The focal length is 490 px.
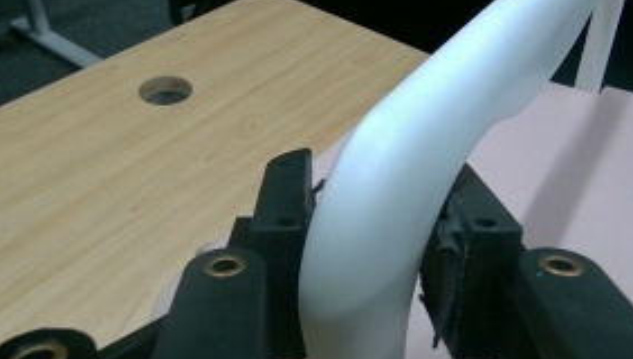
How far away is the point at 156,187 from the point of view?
382mm

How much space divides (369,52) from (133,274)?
0.365 metres

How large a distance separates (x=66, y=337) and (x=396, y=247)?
0.171 feet

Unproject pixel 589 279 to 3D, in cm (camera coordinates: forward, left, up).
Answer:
(7.2, -4.1, -1.5)

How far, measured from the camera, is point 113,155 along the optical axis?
404 mm

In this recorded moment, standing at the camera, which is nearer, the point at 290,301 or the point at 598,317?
the point at 598,317

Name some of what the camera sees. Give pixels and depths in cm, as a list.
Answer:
- white handle (382, 214): 8.2 cm

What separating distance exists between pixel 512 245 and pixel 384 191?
0.023m

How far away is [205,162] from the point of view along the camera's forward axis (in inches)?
16.01

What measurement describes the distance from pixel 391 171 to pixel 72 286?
293 millimetres

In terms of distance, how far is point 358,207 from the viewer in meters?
0.081

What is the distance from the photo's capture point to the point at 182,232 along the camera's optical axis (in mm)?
351

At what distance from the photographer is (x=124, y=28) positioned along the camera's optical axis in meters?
1.857

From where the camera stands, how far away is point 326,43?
567mm

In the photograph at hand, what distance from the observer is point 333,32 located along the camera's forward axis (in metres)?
0.586

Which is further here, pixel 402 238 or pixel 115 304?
pixel 115 304

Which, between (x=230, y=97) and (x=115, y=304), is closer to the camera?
(x=115, y=304)

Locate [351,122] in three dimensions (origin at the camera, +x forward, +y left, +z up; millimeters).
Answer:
(465, -33, 54)
